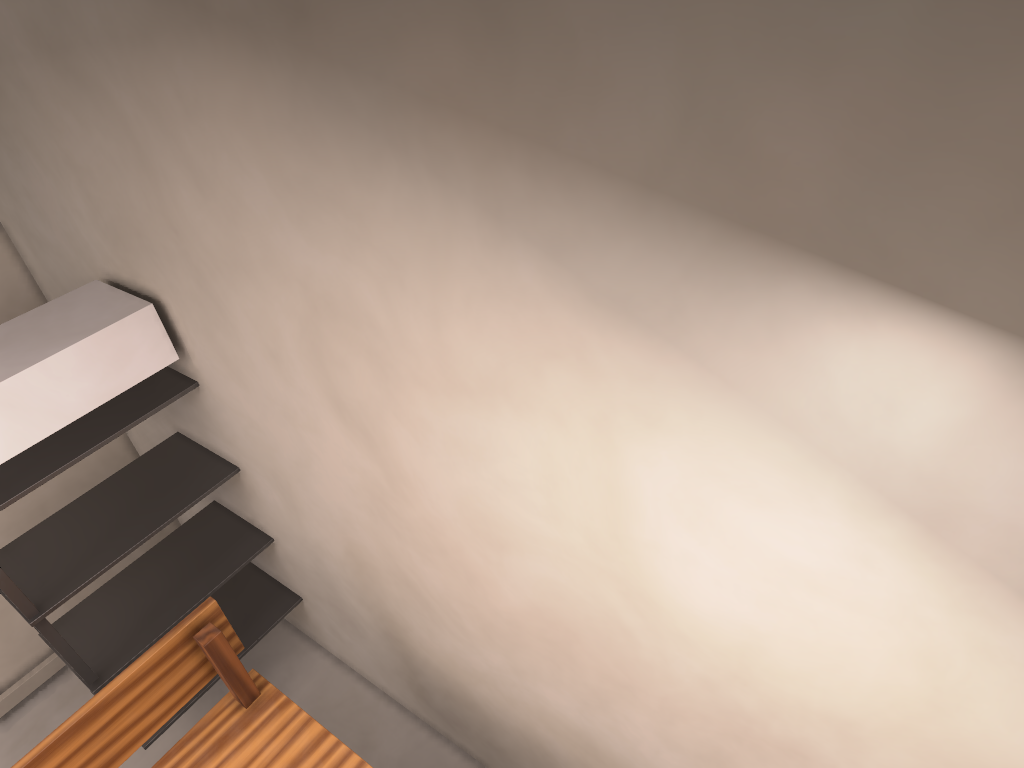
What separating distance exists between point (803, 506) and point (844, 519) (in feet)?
0.165

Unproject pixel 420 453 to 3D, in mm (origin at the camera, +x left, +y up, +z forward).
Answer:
(192, -146, 1432)

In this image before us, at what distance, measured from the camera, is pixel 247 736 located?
1765mm

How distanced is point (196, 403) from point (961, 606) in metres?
1.994

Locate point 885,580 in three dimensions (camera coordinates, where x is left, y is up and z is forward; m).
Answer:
(-0.482, -0.254, 0.881)

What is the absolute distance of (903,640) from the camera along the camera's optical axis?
0.920 metres

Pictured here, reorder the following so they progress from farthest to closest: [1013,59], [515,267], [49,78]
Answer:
[49,78]
[515,267]
[1013,59]

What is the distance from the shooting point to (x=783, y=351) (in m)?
0.785

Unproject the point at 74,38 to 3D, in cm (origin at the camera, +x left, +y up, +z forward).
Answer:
(85.6, 67.6, 133.6)

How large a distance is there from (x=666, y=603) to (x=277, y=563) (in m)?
1.808

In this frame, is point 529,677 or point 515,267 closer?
point 515,267

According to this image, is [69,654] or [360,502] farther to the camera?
[69,654]

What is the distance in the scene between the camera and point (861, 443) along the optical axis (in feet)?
2.594

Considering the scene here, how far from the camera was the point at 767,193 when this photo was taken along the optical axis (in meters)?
0.695

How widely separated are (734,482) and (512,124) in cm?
55.9

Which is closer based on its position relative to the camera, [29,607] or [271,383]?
[271,383]

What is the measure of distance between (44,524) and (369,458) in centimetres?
123.1

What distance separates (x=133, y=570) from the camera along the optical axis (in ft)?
7.751

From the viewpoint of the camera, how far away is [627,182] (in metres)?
0.784

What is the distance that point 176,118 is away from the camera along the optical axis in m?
1.276

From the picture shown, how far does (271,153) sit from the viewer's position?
116.0 centimetres

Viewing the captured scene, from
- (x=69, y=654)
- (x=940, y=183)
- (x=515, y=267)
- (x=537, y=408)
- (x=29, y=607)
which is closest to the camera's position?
(x=940, y=183)

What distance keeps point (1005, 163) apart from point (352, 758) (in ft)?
5.829
